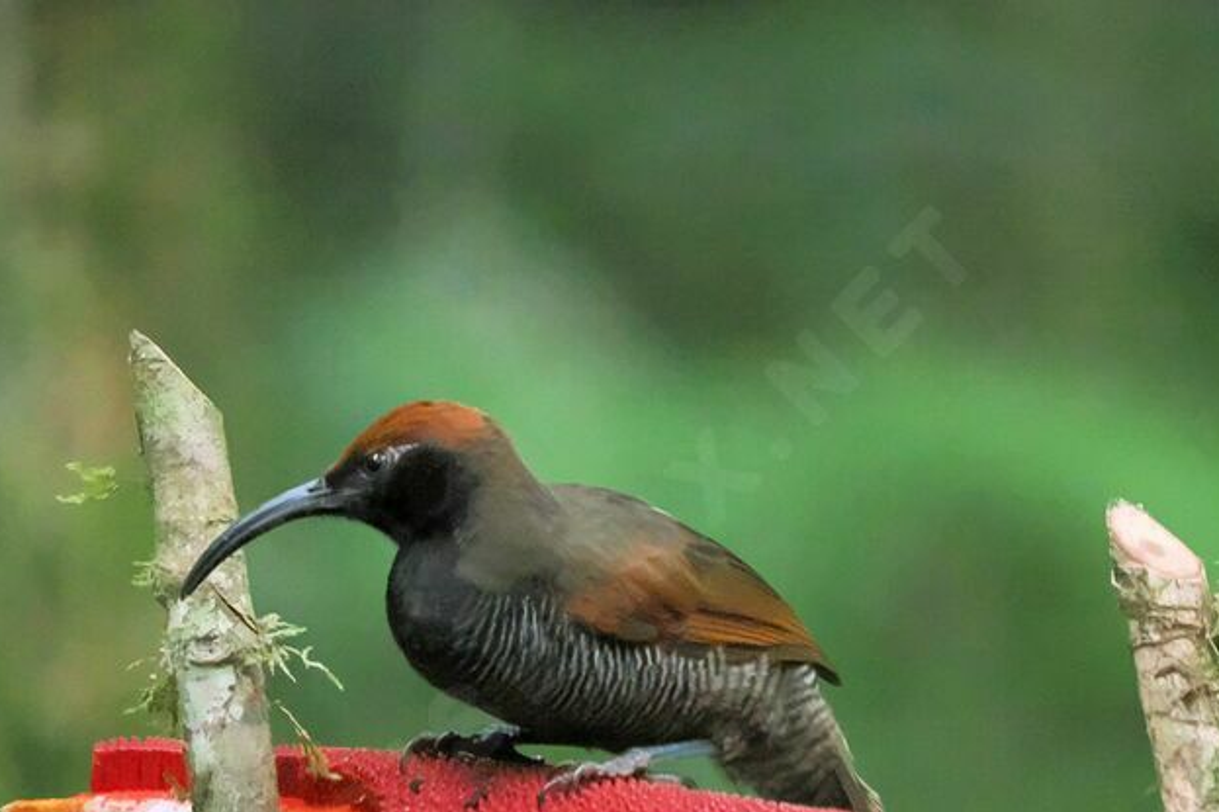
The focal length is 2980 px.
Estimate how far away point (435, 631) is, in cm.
119.5
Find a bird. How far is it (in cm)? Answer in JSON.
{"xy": [574, 613], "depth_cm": 123.8}
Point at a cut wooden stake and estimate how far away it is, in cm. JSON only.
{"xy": [1188, 709], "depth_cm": 116.0}
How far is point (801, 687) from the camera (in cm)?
133.2
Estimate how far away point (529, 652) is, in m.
1.222
